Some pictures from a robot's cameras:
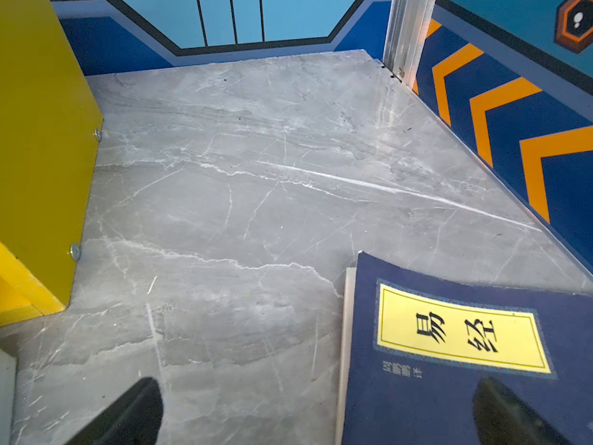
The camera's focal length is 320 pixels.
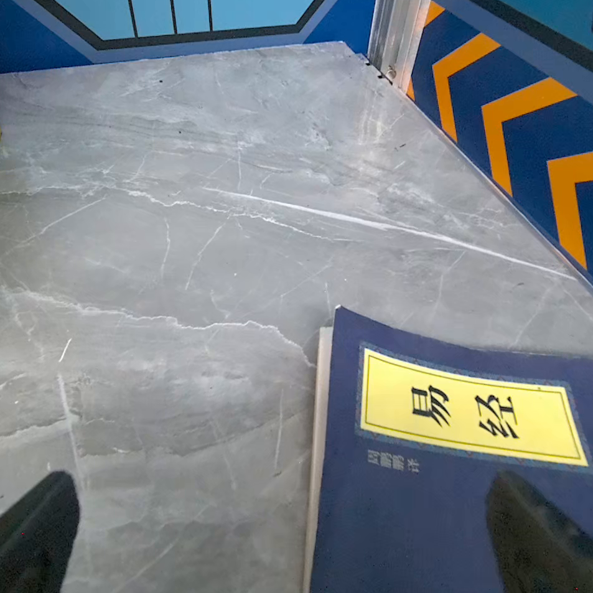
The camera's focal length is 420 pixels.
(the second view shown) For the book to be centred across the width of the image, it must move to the left.
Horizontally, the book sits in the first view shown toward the right.
